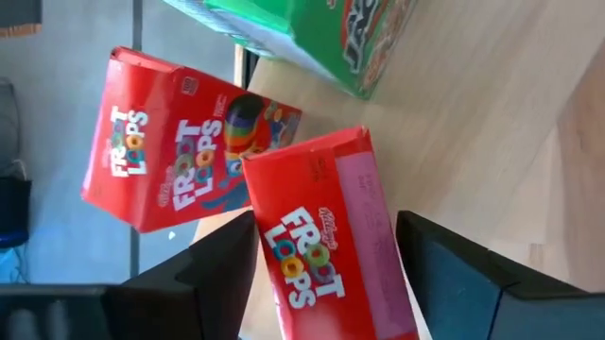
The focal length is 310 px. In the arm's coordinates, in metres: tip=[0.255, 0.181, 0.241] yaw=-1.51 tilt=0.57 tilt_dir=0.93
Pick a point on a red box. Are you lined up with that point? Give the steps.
Red box: at (325, 235)
Where the gripper would land: (333, 226)
Gap right in the picture ≈ 0.004 m
Gap up in the picture ≈ 0.001 m
Picture right, in the arm's axes = (cos(yaw), sin(yaw)) = (cos(-1.51), sin(-1.51)) = (0.061, -0.998)
Picture up, in the arm's axes = (-sin(yaw), cos(yaw)) = (0.998, 0.061)
Move = gap right × picture right + gap up × picture up = 0.004 × (0.061, -0.998) + 0.001 × (0.998, 0.061) = (0.001, -0.004) m
Target = tip + move = (0.255, 0.181) + (0.001, -0.004) = (0.256, 0.177) m
Length of the move = √(0.001² + (-0.004)²) = 0.004 m
Lined up (within 0.02 m)? 0.004 < 0.02, so yes
